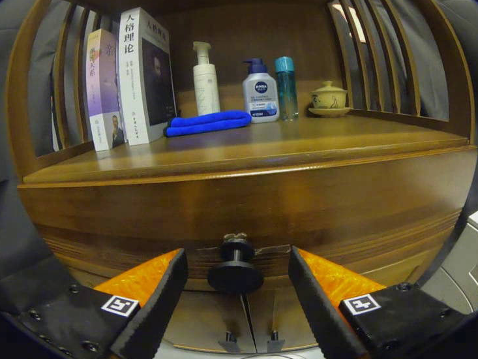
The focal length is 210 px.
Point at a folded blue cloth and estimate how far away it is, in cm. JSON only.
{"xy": [208, 123], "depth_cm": 32.5}
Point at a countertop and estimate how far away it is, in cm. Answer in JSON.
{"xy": [275, 150], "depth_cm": 16.9}
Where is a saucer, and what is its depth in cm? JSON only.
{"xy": [329, 111], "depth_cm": 37.6}
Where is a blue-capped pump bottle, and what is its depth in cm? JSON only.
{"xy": [260, 93], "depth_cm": 35.7}
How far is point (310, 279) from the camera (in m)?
0.097
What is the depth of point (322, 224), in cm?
15.6
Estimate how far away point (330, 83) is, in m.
0.383
